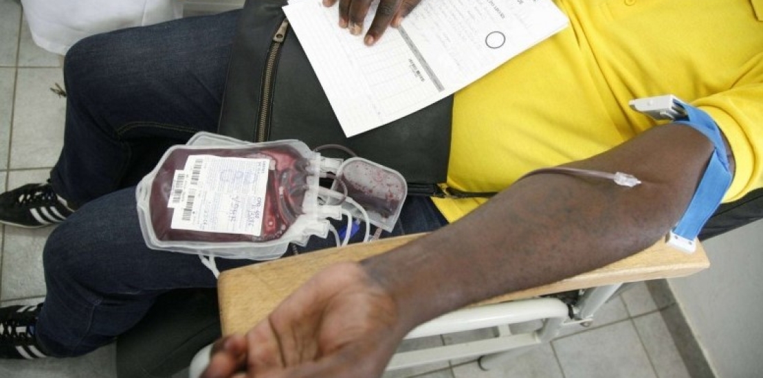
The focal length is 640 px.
How far away does the wooden armrest board sit from the point where this was shot?
[A] 33.9 inches
[B] 20.0 inches
Answer:
[B] 20.0 inches
please estimate depth for the jacket zipper near (270, 81)
[A] 41.9 inches
[B] 67.9 inches
[C] 25.8 inches
Answer:
[C] 25.8 inches
In this picture, how far from the camera is the surface at (198, 221)?
[A] 22.3 inches
[B] 36.4 inches
[C] 13.6 inches
Answer:
[A] 22.3 inches
dist the wooden armrest board near (293, 273) to the jacket zipper near (270, 81)?
[A] 4.8 inches
[B] 1.3 inches
[C] 9.3 inches
[D] 2.4 inches
Answer:
[C] 9.3 inches
What depth would a depth sensor at the camera report for the surface at (447, 288)?
[A] 18.4 inches
[B] 40.3 inches
[C] 3.9 inches
[D] 8.4 inches
Answer:
[A] 18.4 inches
depth from camera for the surface at (257, 293)
[A] 41.1 inches
[B] 86.5 inches
[C] 19.5 inches
[D] 9.3 inches
Answer:
[C] 19.5 inches
